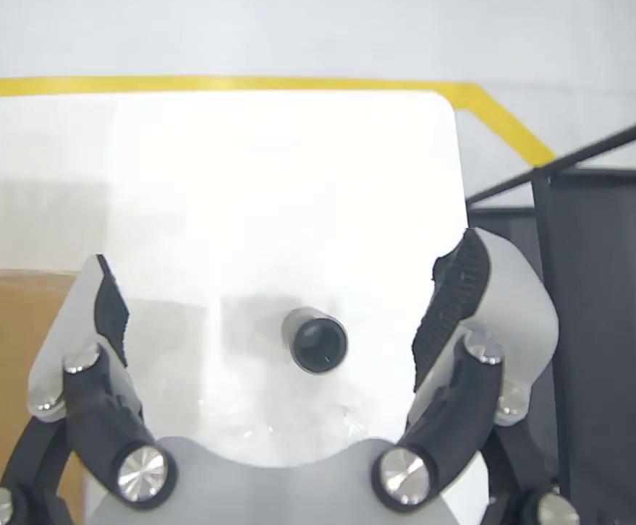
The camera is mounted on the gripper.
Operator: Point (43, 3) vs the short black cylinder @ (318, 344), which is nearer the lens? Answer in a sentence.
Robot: Out of point (43, 3) and the short black cylinder @ (318, 344), closest to the camera is the short black cylinder @ (318, 344).
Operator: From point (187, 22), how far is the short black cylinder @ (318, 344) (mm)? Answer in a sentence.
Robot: From point (187, 22) to the short black cylinder @ (318, 344) it is 1149mm.
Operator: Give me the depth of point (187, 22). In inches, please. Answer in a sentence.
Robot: Along the camera's viewing axis, point (187, 22) is 38.9in out.
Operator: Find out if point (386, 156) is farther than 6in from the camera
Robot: yep
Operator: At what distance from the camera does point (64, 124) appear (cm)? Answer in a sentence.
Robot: Point (64, 124) lies at roughly 33.1cm from the camera.
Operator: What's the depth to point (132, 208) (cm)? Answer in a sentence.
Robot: Looking through the camera, point (132, 208) is about 34.0cm away.
